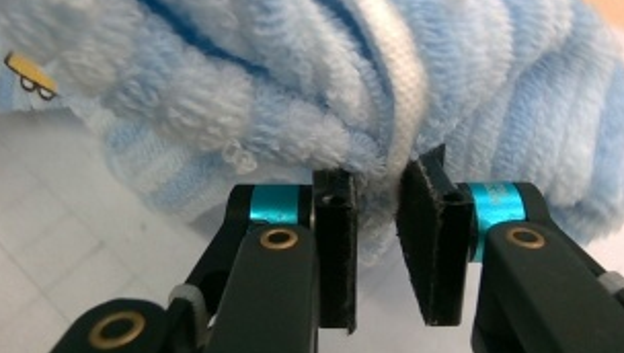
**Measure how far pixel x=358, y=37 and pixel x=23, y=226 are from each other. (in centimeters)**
Roughly 15.0 centimeters.

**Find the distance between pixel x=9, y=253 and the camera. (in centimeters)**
16.3 centimeters from the camera.

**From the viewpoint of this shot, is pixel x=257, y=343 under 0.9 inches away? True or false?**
false

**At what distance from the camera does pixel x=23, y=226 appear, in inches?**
I'd estimate 6.6 inches.

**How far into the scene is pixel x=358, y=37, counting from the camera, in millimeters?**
84 millimeters or so.

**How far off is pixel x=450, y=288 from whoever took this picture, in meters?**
Somewhere near 0.085 meters.

